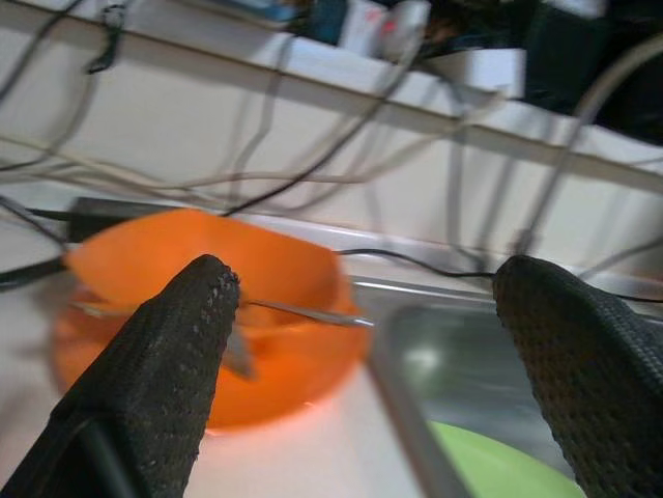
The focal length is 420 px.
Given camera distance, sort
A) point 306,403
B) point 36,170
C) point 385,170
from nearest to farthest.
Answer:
point 306,403 < point 36,170 < point 385,170

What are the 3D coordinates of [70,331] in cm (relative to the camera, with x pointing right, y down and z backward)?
(-17.8, 5.5, -28.3)

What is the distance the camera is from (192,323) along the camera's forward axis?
7.3 cm

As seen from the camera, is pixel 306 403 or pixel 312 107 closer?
pixel 306 403

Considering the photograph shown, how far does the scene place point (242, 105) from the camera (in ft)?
1.543

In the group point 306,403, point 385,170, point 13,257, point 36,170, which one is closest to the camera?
point 306,403

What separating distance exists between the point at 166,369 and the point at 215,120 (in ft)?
1.481

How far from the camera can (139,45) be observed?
0.428 meters

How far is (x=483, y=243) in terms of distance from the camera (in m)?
0.612

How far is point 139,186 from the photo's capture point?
0.463 m

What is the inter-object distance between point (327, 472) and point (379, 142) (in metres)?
0.386

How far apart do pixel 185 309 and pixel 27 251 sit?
0.388 meters

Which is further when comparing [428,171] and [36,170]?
[428,171]

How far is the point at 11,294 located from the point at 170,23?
0.282 meters

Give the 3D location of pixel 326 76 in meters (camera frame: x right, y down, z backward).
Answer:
(-0.009, -0.188, -0.455)

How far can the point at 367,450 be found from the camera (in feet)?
0.862

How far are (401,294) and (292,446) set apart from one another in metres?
0.271

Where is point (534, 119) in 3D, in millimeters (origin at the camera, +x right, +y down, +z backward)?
(248, -161, -521)

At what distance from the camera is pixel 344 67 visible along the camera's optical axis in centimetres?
45.5

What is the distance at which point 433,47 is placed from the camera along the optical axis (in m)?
0.489

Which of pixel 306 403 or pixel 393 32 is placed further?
pixel 393 32

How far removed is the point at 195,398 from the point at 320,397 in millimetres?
216

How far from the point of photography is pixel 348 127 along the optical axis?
504mm
